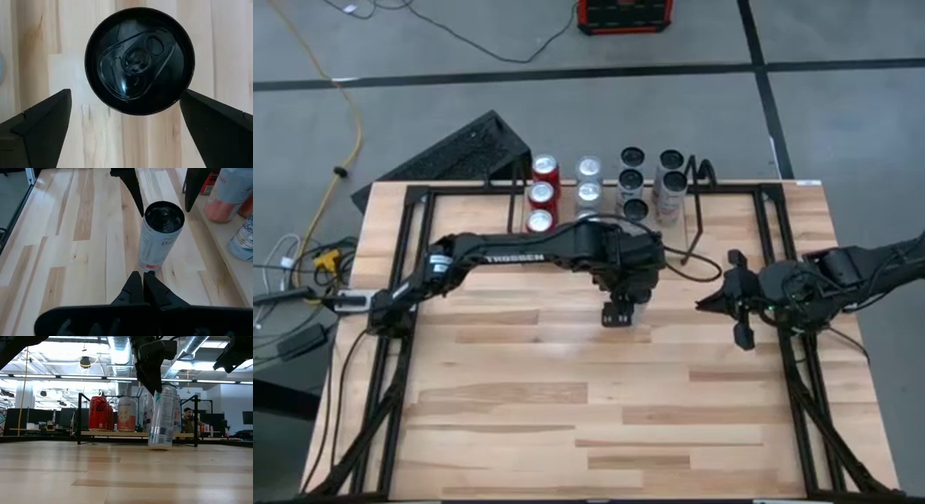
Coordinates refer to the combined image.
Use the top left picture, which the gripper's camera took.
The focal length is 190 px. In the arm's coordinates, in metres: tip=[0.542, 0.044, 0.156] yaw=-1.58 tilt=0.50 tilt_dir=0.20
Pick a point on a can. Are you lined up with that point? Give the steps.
Can: pixel (140, 61)
Spot straight below the gripper: (126, 97)
Offset right in the image ≈ 0.008 m
Offset up in the image ≈ 0.018 m
Image right, in the arm's axes = (cos(yaw), sin(yaw)) = (cos(-1.58), sin(-1.58)) = (-0.009, -1.000)
Image up, in the arm's axes = (-sin(yaw), cos(yaw)) = (1.000, -0.009)
Move = offset right · image right + offset up · image up = 0.008 · (-0.009, -1.000) + 0.018 · (1.000, -0.009) = (0.018, -0.008) m
Goal = tip + move = (0.542, 0.044) + (0.018, -0.008) = (0.560, 0.036) m
Distance to move = √(0.018² + (-0.008)²) = 0.01970 m
Lined up (within 0.02 m)? 0.01970 < 0.02, so yes
